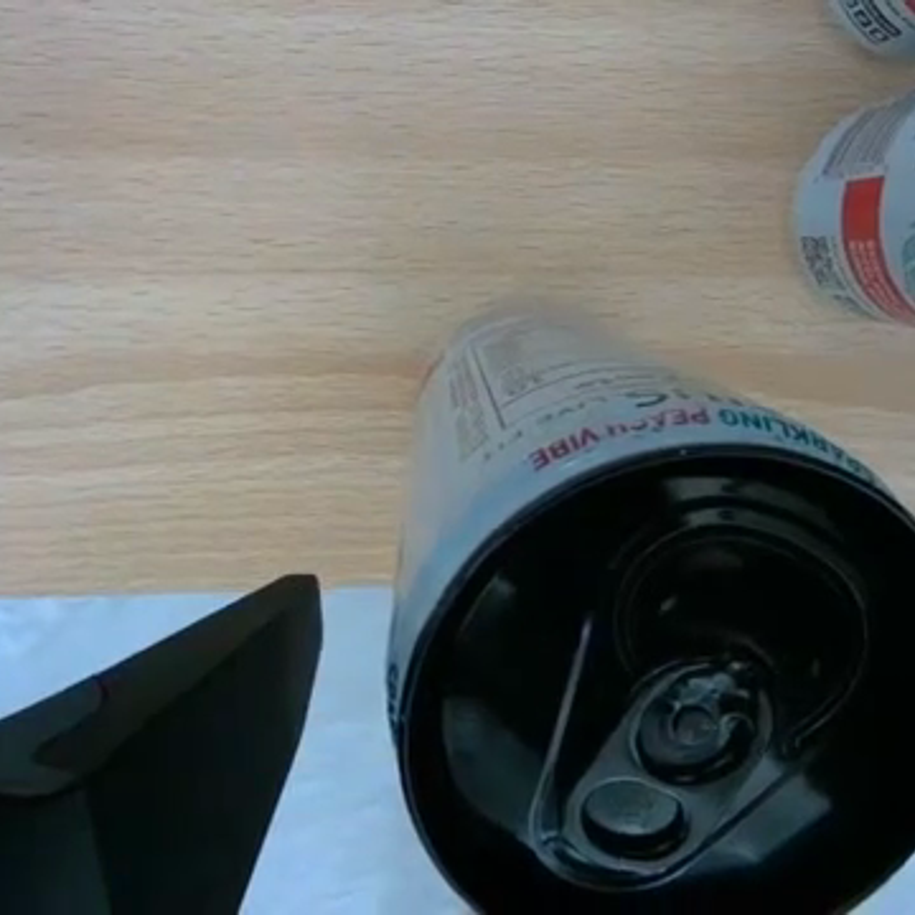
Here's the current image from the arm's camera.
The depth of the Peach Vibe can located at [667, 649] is 3.4 inches.
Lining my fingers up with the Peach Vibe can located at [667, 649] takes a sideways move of 0.3 inches to the right.
